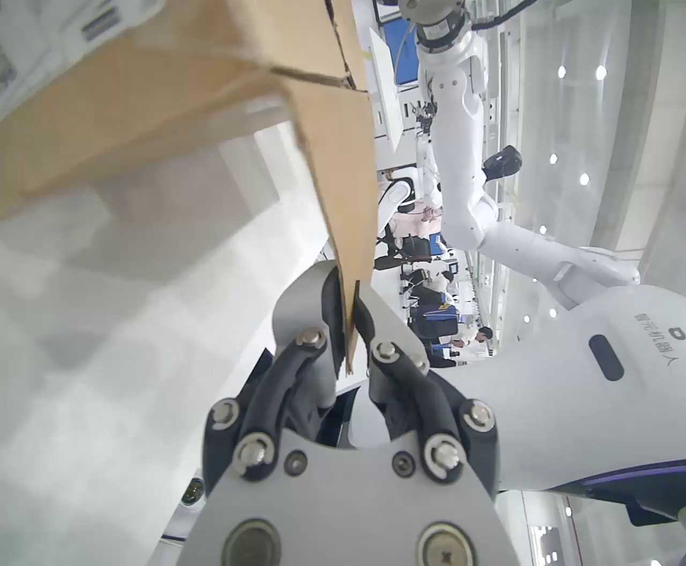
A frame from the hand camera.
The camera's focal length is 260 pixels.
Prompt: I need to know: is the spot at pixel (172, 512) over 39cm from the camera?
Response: no

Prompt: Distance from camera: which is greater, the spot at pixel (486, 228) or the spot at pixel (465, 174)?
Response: the spot at pixel (486, 228)

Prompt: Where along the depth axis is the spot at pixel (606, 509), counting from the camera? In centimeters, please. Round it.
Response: 361cm

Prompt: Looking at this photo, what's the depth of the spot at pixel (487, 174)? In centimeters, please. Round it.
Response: 181cm

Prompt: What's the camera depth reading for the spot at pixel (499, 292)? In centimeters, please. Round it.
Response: 657cm

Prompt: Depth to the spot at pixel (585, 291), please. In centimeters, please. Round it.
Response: 44cm

